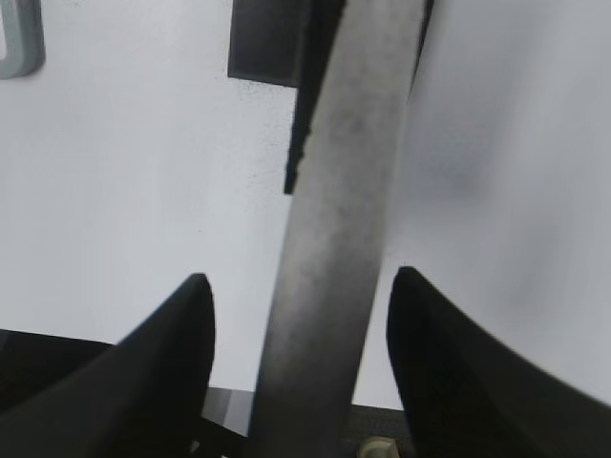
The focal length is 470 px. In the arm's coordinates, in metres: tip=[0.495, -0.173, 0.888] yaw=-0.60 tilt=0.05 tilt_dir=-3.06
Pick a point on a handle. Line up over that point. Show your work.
Handle: pixel (334, 239)
Going straight down, the gripper lands at: (303, 309)
Gap right in the picture ≈ 0.006 m
Gap up in the picture ≈ 0.041 m
Picture right, in the arm's axes = (cos(yaw), sin(yaw)) = (cos(-0.60), sin(-0.60)) = (0.825, -0.565)
Picture up, in the arm's axes = (-sin(yaw), cos(yaw)) = (0.565, 0.825)
Move = gap right × picture right + gap up × picture up = 0.006 × (0.825, -0.565) + 0.041 × (0.565, 0.825) = (0.028, 0.030) m
Goal = tip + move = (0.495, -0.173) + (0.028, 0.030) = (0.523, -0.143) m
Distance to move = √(0.028² + 0.030²) = 0.041 m
Lined up already (within 0.02 m)? 0.041 ≥ 0.02, so no
